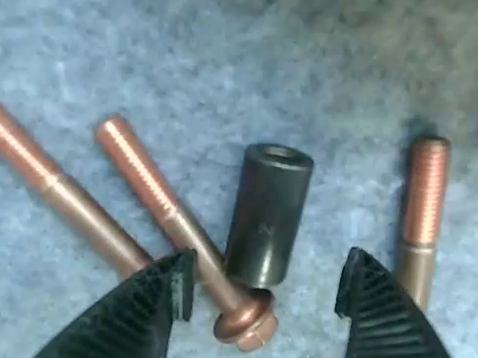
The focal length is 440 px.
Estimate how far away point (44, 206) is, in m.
0.126
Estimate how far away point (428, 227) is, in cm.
11.7
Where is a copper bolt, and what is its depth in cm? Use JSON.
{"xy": [247, 323], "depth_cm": 12.4}
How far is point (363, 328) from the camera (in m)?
0.092
